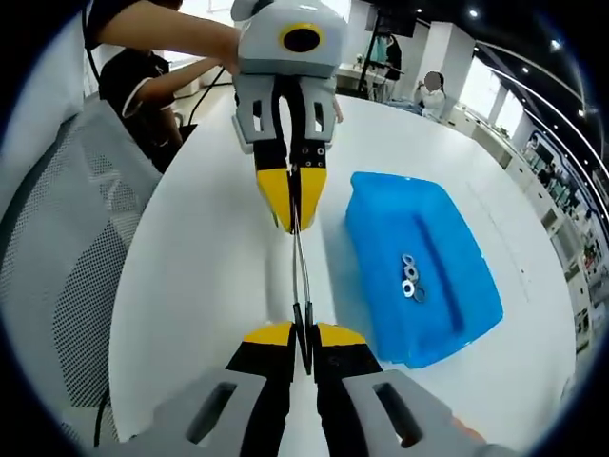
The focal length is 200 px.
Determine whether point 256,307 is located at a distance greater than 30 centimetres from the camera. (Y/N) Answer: N.
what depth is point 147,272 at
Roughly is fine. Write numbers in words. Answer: Fourteen centimetres.
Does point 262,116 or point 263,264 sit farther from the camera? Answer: Point 263,264.
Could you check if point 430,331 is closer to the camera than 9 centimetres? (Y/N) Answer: N.
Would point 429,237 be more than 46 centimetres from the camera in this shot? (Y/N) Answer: N.
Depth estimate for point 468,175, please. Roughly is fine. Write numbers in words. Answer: Thirty-six centimetres.
